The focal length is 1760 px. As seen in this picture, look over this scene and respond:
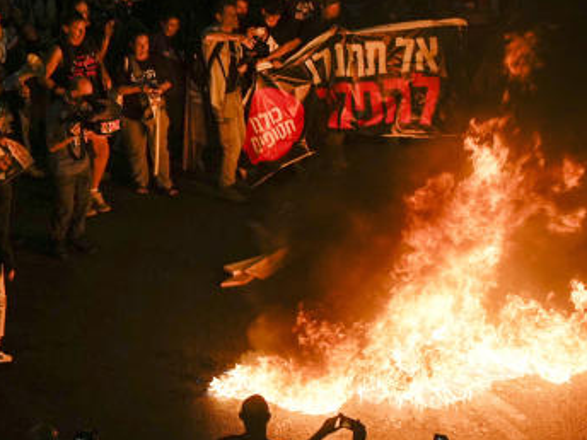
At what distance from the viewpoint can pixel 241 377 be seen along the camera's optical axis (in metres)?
14.5

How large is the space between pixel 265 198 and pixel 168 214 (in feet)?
3.21

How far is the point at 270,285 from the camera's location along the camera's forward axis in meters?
15.7

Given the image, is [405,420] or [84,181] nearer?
[405,420]

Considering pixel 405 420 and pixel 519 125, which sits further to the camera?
pixel 519 125

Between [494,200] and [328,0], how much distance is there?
2.93 meters

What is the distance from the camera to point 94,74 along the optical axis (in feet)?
54.3

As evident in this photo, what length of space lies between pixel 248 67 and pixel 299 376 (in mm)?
4269

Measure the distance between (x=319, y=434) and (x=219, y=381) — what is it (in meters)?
4.43

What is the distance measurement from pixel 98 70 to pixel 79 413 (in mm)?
3835

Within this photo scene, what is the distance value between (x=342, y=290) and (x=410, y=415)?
5.01ft

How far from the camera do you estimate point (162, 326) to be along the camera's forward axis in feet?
50.7

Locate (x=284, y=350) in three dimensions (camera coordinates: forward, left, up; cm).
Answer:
(1449, 7, -107)

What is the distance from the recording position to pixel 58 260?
16.6 meters

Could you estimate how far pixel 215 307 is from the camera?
1568 centimetres

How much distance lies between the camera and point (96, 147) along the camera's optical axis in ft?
53.7

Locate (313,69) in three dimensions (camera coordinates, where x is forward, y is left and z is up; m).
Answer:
(17.84, -0.20, 1.52)

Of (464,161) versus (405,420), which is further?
(464,161)

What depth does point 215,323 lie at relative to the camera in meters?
15.4

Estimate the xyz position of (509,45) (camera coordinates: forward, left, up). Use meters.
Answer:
(18.96, -2.33, 1.90)

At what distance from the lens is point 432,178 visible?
16451 mm
